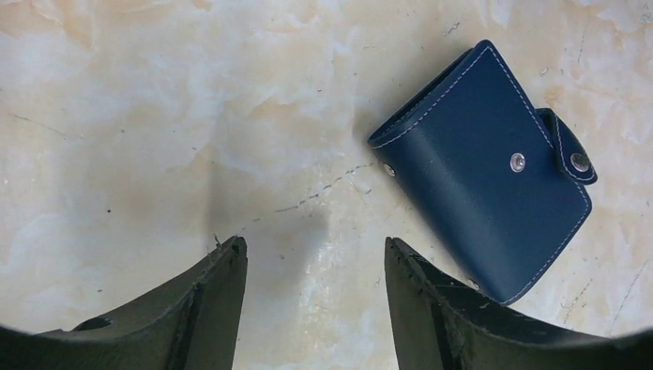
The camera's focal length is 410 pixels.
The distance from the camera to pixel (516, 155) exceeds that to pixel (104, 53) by 45 mm.
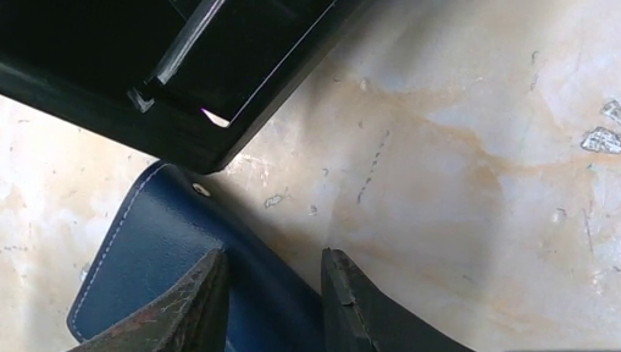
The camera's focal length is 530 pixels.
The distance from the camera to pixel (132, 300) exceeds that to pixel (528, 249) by 34 mm.
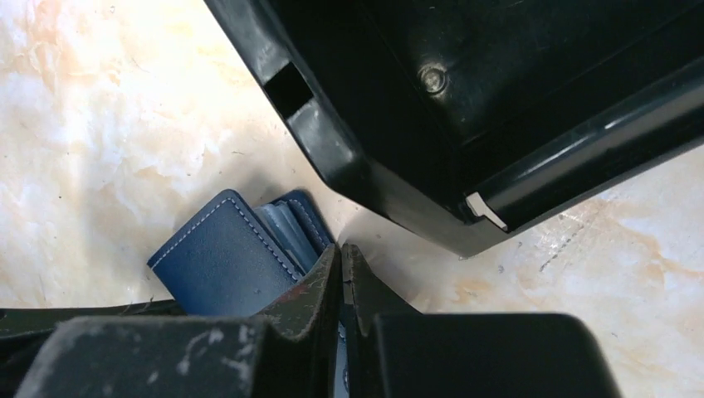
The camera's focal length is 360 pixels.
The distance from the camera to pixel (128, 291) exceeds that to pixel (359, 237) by 56 mm.
